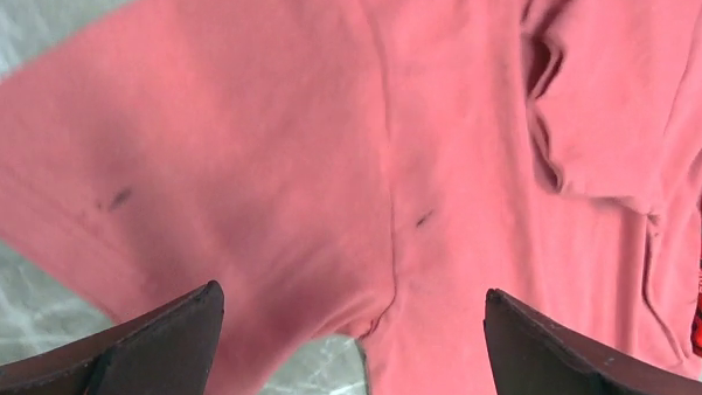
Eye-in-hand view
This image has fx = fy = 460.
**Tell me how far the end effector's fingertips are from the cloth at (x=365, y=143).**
about 0.106 m

